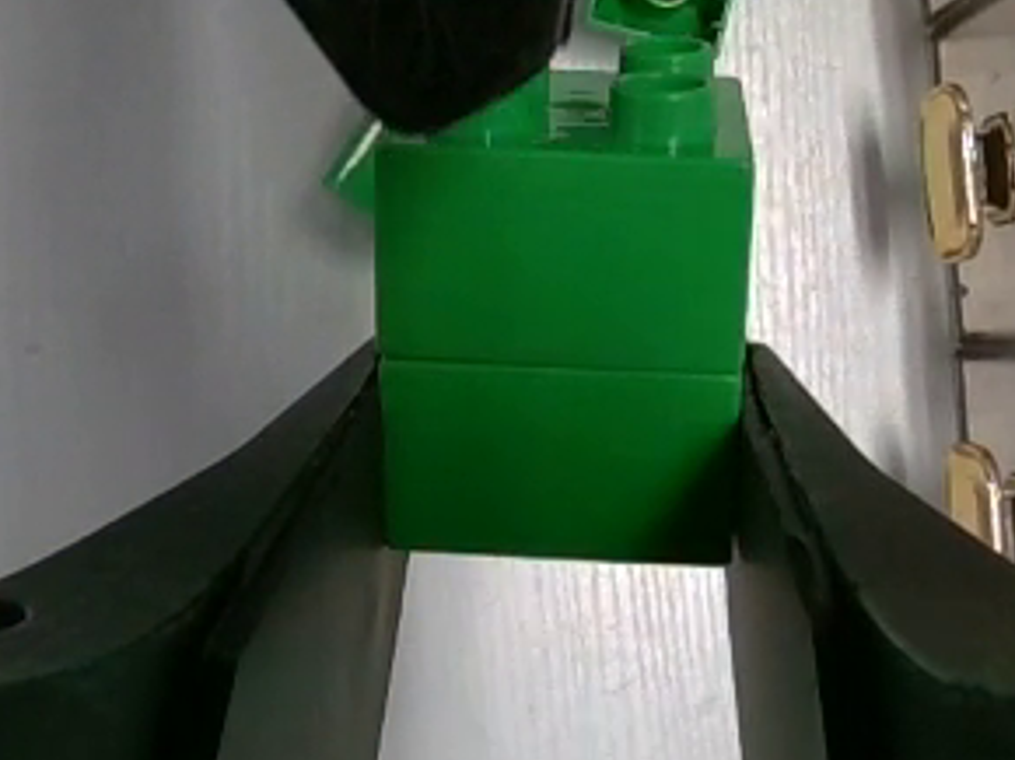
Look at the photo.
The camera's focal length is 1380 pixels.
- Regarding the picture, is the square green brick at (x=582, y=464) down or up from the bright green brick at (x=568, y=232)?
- Down.
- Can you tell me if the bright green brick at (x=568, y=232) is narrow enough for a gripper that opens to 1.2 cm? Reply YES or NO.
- NO.
